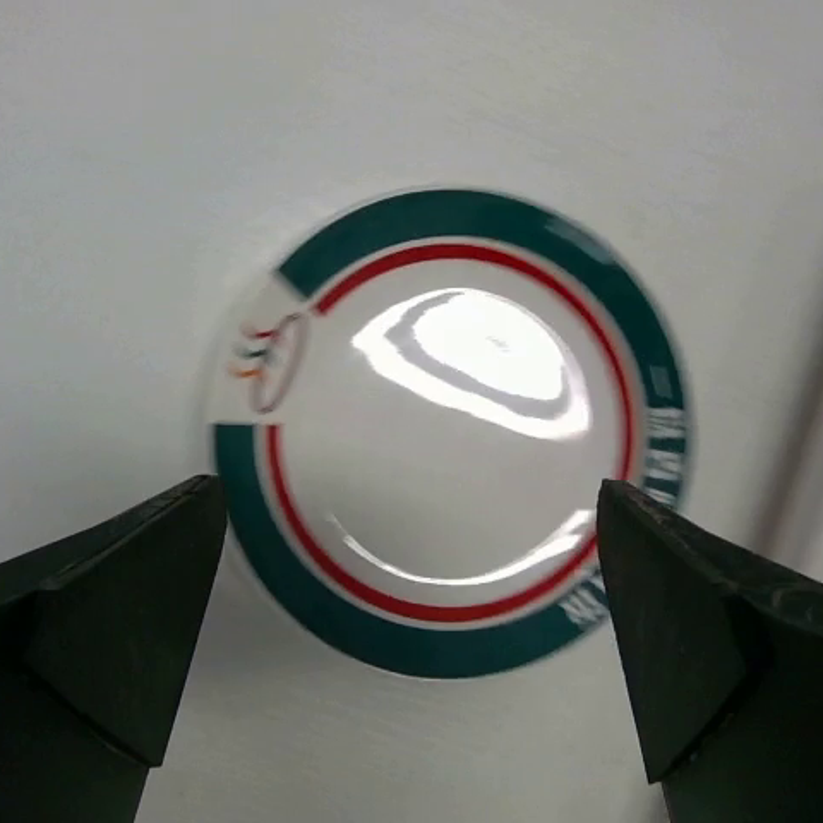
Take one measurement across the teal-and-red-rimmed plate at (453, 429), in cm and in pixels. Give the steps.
Actual span: about 20.1 cm
Edges: (318, 636), (576, 225)
Apparent span = sqrt((576 - 318)^2 + (636 - 225)^2) = 485 px
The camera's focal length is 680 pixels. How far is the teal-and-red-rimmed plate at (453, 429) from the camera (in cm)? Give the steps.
Depth = focal length * actual span / apparent span = 680 * 20.1 / 485 = 28.2 cm
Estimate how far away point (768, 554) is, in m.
0.323
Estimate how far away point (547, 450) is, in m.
0.303
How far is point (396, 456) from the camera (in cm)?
29.3
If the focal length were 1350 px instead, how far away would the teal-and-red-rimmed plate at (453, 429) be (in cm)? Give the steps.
Depth = focal length * actual span / apparent span = 1350 * 20.1 / 485 = 55.9 cm
